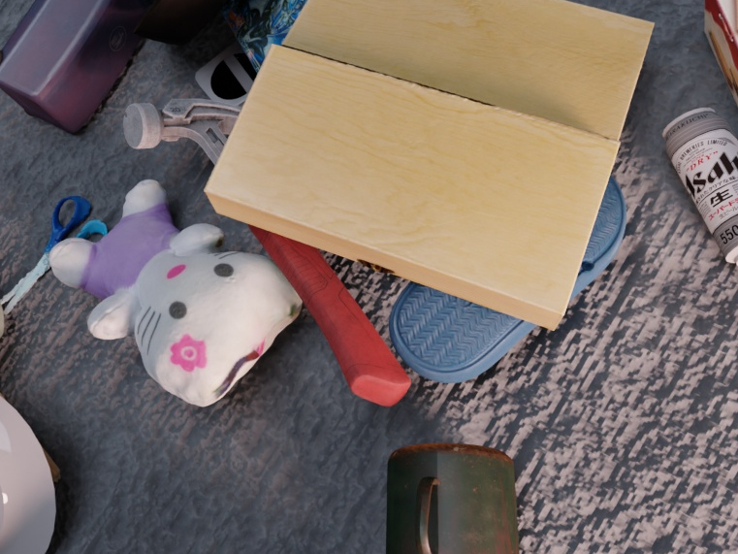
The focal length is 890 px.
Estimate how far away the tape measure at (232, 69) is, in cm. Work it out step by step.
Edges: (204, 93), (247, 60)
Actual span across the view ≈ 5.0 cm
Apparent span = √((247 − 204)² + (93 − 60)²) = 54 px
Distance = focal length × actual span ÷ apparent span = 890 × 5.0 ÷ 54 = 82.4 cm
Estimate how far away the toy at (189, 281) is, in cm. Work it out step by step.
Edges: (65, 238), (247, 374)
Actual span across the view ≈ 17.9 cm
Apparent span = √((247 − 65)² + (374 − 238)²) = 227 px
Distance = focal length × actual span ÷ apparent span = 890 × 17.9 ÷ 227 = 70.2 cm
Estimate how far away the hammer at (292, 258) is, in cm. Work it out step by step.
Edges: (134, 103), (402, 397)
Actual span across the view ≈ 29.8 cm
Apparent span = √((402 − 134)² + (397 − 103)²) = 398 px
Distance = focal length × actual span ÷ apparent span = 890 × 29.8 ÷ 398 = 66.6 cm
